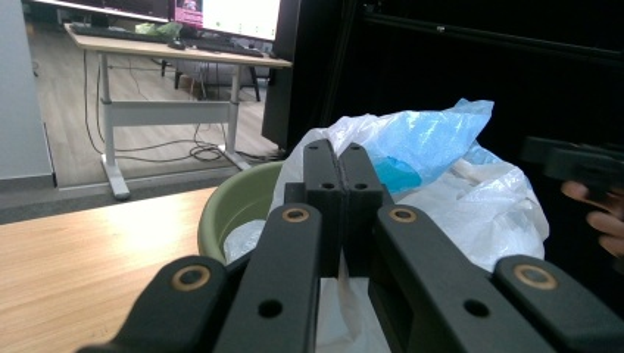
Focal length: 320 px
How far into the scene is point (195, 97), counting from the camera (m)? That's 3.281 meters.
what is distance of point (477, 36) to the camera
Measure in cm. It's 110.7 centimeters away.
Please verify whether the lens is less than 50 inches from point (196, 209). Yes
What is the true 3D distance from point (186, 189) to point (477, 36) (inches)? Around 61.9 inches.
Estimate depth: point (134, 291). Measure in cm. Point (134, 291) sits about 37.4 centimeters away.
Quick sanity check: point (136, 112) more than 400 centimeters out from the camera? No
